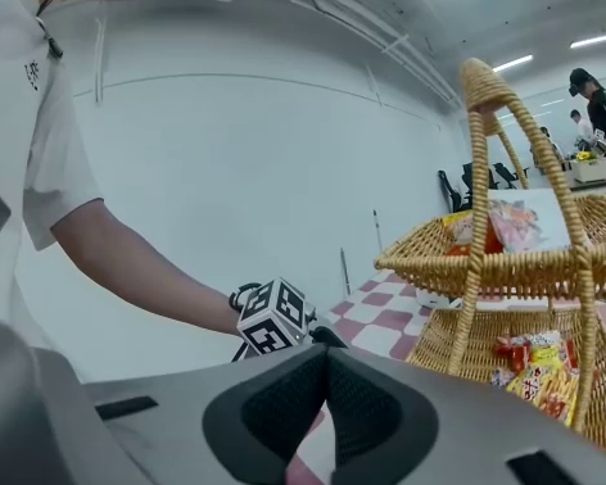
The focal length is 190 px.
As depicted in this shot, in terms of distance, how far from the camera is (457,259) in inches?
3.36

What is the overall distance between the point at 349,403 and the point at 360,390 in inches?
0.56

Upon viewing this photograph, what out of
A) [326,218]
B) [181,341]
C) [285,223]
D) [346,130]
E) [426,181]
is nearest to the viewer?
[181,341]

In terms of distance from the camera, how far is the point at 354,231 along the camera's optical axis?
1.452 meters

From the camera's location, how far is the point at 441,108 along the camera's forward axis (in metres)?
3.356

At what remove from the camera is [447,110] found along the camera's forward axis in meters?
3.499

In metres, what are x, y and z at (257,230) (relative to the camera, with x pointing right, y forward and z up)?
(-0.254, 1.073, 0.068)

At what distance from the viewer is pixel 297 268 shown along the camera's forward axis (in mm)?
1174

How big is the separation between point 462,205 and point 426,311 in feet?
10.696

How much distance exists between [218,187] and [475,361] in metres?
1.146

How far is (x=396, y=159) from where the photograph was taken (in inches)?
74.75

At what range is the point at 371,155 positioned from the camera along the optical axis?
167.3cm

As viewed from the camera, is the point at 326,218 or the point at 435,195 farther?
the point at 435,195

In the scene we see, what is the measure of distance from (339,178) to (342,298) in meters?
0.899

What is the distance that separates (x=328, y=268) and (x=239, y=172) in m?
0.815

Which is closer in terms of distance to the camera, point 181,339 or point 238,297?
point 238,297

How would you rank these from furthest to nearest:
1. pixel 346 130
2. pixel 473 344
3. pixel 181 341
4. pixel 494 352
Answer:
1. pixel 346 130
2. pixel 181 341
3. pixel 473 344
4. pixel 494 352

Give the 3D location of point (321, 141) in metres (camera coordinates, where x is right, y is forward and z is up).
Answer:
(0.128, 1.370, 0.768)

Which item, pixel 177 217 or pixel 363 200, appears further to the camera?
pixel 363 200

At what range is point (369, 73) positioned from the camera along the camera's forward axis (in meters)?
1.872

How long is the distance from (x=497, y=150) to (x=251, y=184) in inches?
210.55

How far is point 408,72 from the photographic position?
2430 millimetres

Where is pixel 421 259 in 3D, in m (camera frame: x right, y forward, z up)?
(0.072, 0.104, -0.011)
